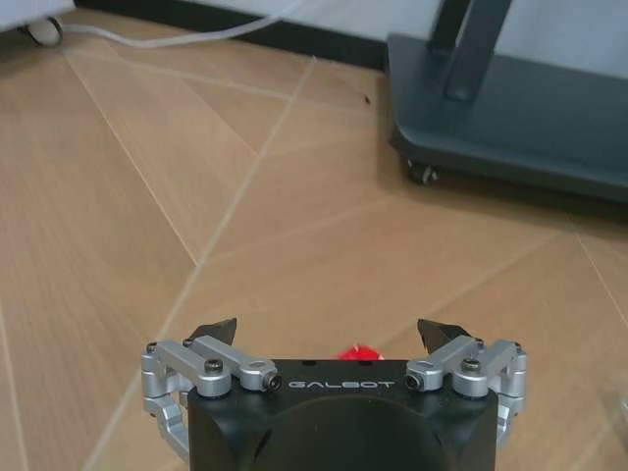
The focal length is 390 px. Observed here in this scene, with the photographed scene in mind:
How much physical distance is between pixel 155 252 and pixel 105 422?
0.495 ft

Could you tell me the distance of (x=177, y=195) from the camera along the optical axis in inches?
16.29

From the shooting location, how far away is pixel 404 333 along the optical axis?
31.5 cm

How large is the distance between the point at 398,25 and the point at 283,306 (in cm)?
67.8

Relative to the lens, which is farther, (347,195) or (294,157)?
(294,157)

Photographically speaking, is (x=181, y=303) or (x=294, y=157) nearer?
(x=181, y=303)

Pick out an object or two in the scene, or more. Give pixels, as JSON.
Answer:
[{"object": "red can", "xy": [357, 354]}]

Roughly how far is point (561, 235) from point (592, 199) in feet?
0.43

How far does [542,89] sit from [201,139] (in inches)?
20.81

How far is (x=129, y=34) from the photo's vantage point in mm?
770

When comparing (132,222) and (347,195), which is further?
(347,195)

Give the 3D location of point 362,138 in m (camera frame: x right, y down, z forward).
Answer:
(0.080, -0.150, 0.578)

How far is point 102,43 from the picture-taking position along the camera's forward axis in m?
0.72

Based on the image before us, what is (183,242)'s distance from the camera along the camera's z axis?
361mm

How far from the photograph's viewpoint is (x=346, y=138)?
57.1 centimetres

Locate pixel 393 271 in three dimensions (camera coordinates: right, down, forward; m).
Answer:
(0.081, 0.031, 0.369)

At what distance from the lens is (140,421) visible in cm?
23.9

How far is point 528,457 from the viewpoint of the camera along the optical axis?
0.828 feet
